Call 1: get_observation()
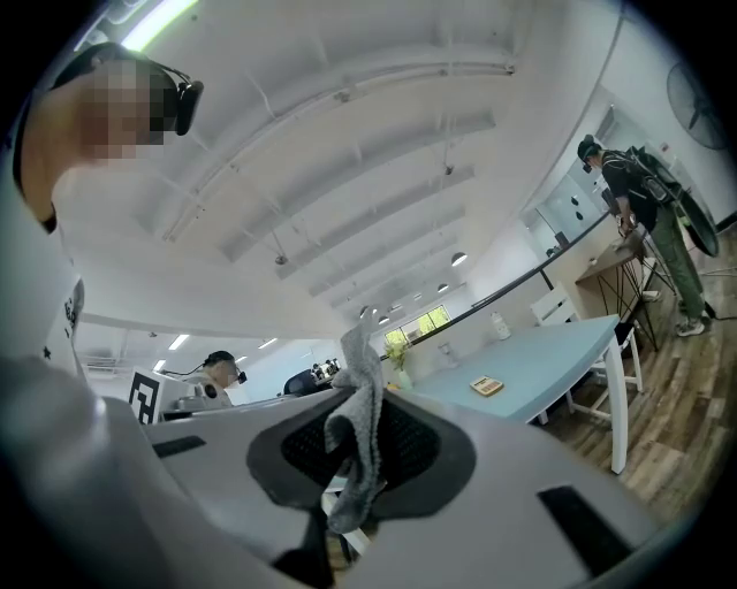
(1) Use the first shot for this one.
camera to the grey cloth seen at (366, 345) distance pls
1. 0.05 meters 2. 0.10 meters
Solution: 2. 0.10 meters
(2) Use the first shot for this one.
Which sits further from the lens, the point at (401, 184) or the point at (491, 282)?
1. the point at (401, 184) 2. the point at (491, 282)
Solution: 2. the point at (491, 282)
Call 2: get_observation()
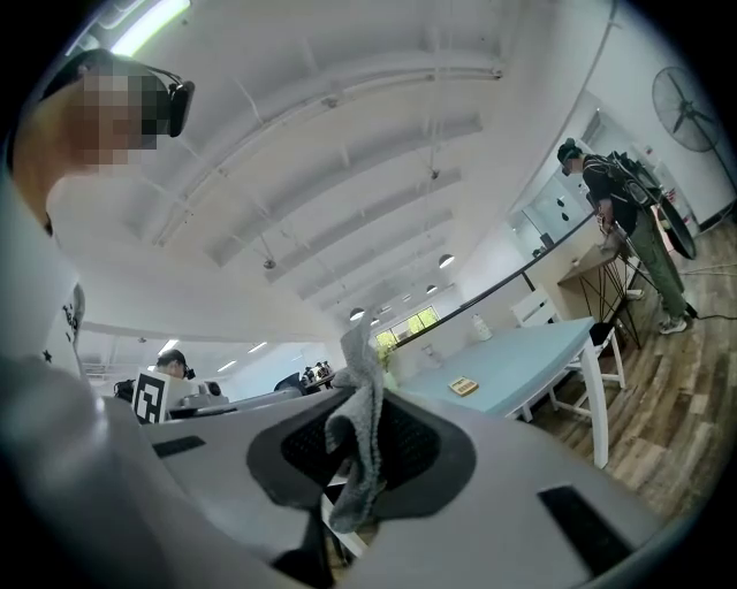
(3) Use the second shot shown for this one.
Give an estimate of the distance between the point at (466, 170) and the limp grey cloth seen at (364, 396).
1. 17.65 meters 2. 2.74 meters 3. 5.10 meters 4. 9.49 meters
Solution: 3. 5.10 meters
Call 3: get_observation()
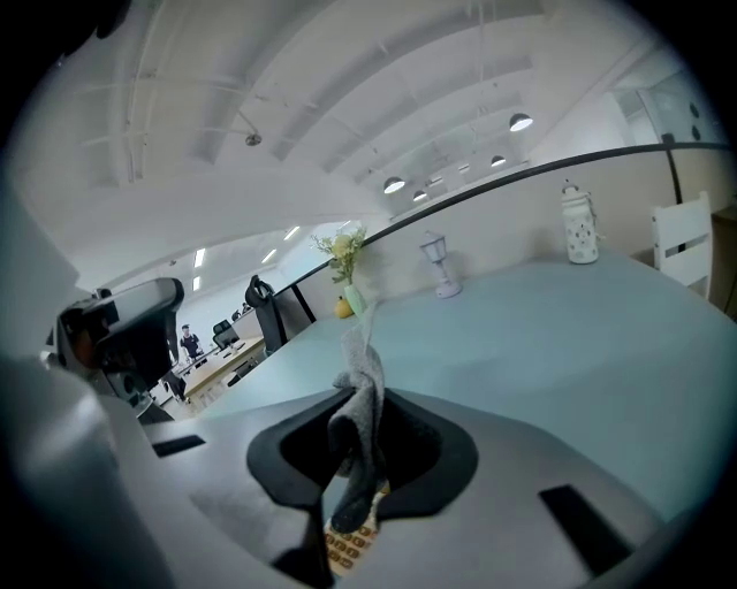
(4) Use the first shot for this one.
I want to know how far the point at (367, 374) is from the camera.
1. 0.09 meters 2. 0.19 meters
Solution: 1. 0.09 meters
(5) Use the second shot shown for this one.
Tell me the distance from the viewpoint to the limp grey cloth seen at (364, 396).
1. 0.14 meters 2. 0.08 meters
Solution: 2. 0.08 meters
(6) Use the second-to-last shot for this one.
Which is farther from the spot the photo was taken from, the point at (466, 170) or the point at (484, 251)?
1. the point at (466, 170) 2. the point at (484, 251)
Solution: 2. the point at (484, 251)
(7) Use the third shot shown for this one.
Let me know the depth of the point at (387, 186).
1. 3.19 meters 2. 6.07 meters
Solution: 1. 3.19 meters
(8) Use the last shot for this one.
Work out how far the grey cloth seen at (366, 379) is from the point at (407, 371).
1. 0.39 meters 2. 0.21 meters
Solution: 2. 0.21 meters
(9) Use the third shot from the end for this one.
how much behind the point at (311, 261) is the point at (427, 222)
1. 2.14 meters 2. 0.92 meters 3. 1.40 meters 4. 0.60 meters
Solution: 4. 0.60 meters
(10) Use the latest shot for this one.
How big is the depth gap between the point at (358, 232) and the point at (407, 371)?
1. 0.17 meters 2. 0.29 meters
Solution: 2. 0.29 meters
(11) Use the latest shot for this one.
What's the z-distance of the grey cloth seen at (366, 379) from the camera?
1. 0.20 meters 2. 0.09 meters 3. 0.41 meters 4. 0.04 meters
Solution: 2. 0.09 meters
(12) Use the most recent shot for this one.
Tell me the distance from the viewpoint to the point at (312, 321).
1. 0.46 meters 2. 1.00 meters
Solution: 2. 1.00 meters
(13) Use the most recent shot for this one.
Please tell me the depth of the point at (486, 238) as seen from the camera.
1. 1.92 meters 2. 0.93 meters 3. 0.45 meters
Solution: 3. 0.45 meters
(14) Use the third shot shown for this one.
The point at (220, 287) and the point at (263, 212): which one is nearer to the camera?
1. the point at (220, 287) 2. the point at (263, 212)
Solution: 2. the point at (263, 212)
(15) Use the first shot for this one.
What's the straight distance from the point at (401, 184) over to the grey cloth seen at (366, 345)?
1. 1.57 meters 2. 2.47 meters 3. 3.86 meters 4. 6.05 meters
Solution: 3. 3.86 meters
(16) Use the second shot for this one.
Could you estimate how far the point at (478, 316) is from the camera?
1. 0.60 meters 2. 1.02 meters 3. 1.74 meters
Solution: 2. 1.02 meters
